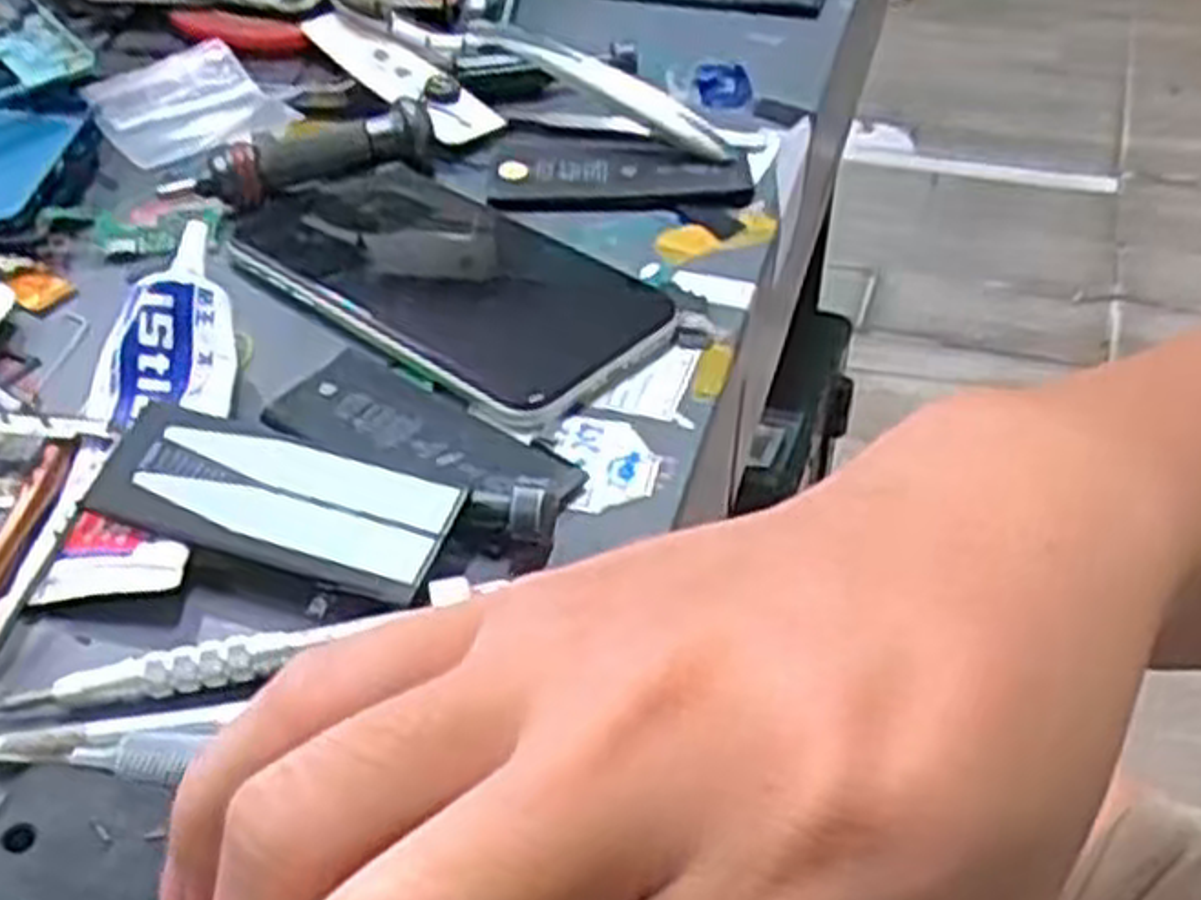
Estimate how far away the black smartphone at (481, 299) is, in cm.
43.3
